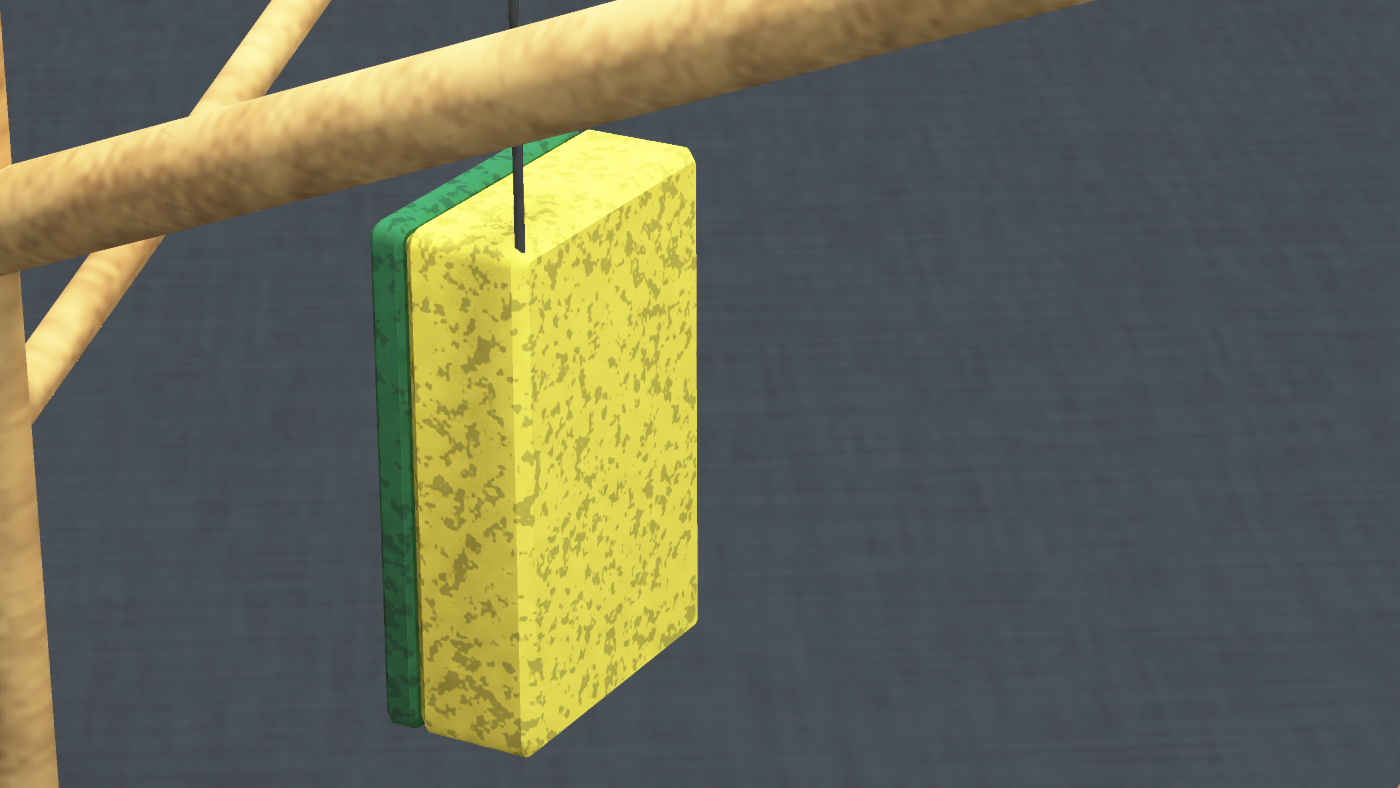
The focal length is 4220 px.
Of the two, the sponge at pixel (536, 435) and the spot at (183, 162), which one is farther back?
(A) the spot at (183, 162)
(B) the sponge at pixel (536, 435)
B
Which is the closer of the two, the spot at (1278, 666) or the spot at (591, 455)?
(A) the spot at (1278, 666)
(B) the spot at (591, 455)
B
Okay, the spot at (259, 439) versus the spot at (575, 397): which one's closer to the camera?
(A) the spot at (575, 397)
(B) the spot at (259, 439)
A
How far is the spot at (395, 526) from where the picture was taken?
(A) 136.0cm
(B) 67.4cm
B
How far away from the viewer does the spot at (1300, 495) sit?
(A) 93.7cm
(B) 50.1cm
A
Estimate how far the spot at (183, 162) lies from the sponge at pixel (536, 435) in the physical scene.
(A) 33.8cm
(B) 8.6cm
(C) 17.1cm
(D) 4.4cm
C
